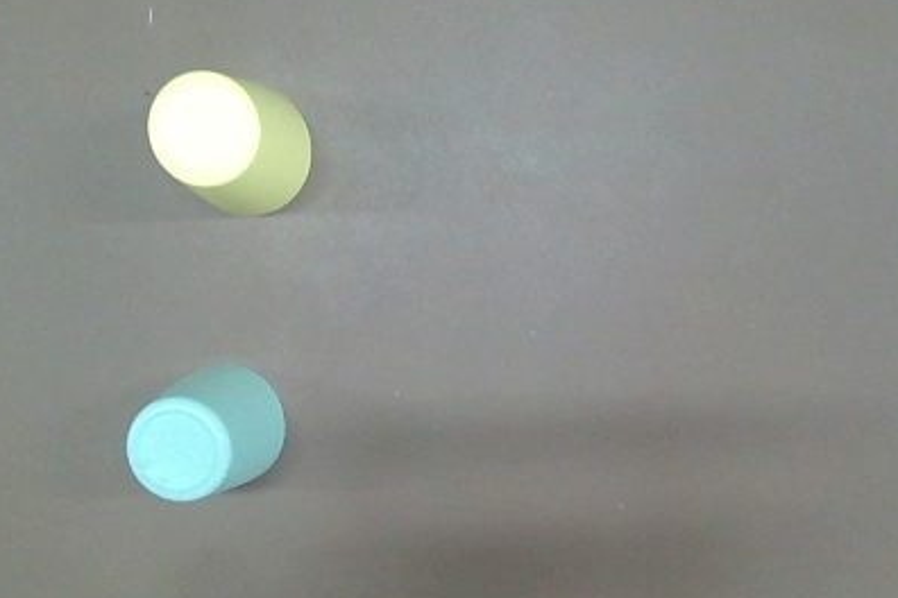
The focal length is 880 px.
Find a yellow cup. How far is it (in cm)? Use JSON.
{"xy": [227, 137], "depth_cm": 43.6}
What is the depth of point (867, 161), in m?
0.514
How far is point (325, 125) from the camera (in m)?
0.515
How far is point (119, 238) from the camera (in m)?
0.525
